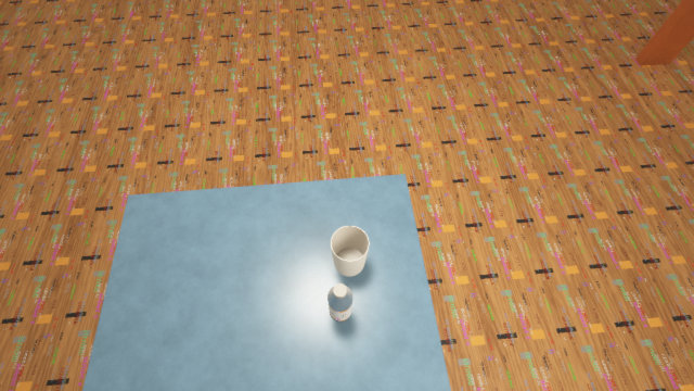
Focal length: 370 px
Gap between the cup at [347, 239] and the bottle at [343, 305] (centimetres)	6.0 cm
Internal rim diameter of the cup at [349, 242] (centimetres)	9.6 cm
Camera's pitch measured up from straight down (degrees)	31 degrees
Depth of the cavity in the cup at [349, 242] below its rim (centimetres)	13.1 cm
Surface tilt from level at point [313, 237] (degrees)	0 degrees
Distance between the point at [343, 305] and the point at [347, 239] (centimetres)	22.4 cm
